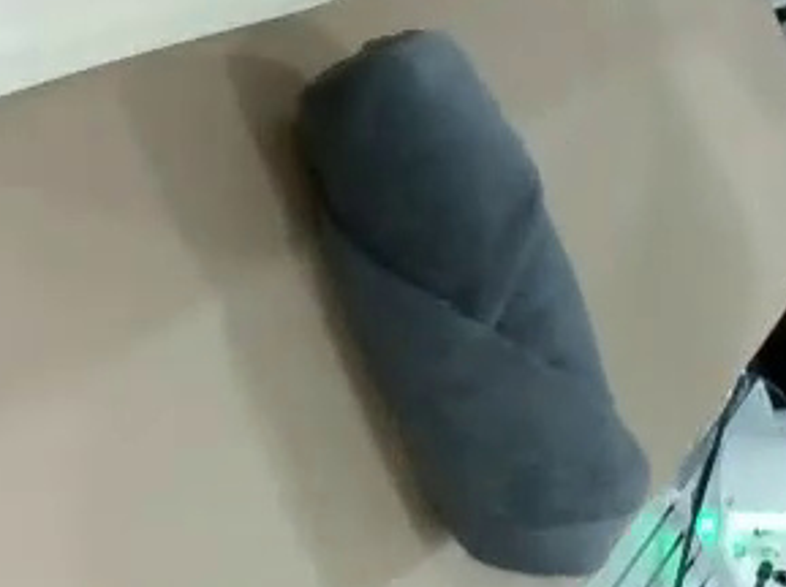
Input: The dark grey towel: how long, in millimetres?
Output: About 214 mm
Input: The dark grey towel — depth, in millimetres?
Output: About 363 mm
Input: Is the dark grey towel small enough across to fit a 60 mm opening? Return a boolean.
Output: False
